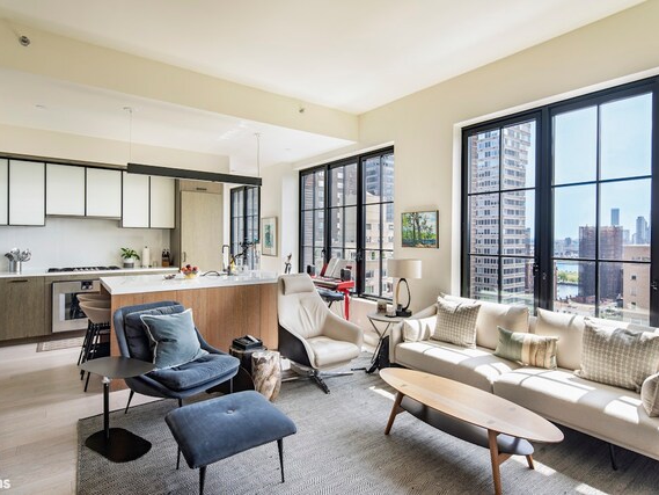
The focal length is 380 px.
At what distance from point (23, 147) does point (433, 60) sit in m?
5.19

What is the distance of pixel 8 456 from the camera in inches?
98.5

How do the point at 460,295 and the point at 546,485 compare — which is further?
the point at 460,295

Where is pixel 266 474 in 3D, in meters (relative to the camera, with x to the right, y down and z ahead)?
(-0.38, 1.37, 2.32)

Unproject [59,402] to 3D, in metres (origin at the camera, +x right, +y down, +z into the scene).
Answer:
(-2.32, 1.33, 3.30)

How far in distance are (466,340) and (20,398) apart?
13.3ft

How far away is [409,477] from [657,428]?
4.63 ft

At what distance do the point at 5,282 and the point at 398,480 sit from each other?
5.36 m

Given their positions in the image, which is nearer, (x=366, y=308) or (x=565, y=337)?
(x=565, y=337)

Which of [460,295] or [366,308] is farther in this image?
[366,308]

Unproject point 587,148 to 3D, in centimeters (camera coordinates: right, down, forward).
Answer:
(227, -87, 338)

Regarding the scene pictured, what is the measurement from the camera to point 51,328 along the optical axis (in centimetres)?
522

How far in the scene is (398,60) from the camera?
383cm

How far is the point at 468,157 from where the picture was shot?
170 inches

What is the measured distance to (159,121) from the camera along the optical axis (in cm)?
454

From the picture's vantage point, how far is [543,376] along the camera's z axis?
2.87 metres

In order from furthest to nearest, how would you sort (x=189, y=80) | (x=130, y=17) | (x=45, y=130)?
(x=45, y=130)
(x=189, y=80)
(x=130, y=17)

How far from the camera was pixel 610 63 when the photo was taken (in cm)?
310

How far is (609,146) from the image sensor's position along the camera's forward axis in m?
3.24

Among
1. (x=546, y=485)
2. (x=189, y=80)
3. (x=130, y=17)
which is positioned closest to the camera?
(x=546, y=485)

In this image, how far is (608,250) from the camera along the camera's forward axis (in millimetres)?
3235

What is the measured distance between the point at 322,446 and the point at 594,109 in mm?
3555

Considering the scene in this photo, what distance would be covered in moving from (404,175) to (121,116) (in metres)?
3.43
